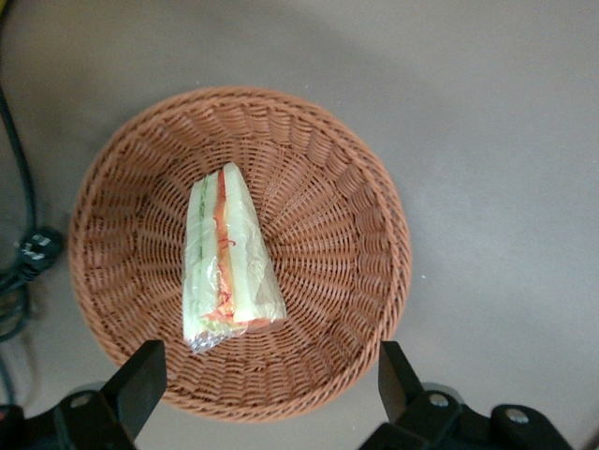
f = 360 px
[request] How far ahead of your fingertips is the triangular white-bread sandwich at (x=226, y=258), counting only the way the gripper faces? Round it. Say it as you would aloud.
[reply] Ten centimetres
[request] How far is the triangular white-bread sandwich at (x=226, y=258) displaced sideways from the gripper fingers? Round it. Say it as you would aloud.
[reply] Four centimetres left
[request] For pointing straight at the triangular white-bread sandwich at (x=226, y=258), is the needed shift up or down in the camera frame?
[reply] Up
